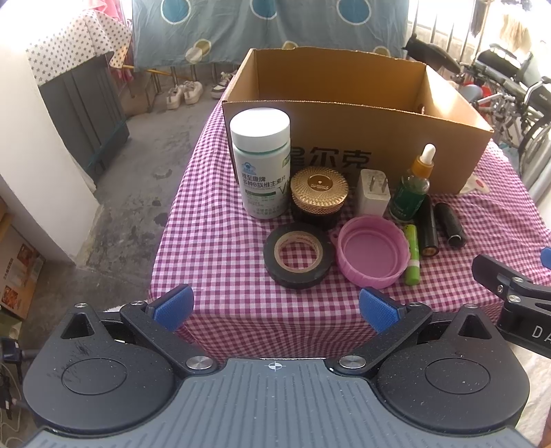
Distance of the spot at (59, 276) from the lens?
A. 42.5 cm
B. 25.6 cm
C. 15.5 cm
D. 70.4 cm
D.
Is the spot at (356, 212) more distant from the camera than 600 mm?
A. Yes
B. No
B.
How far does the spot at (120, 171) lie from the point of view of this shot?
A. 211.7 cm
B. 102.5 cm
B.
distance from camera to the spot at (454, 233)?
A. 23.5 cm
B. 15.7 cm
A.
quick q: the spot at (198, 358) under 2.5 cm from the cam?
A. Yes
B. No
B.
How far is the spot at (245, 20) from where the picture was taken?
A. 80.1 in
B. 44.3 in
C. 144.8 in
B.
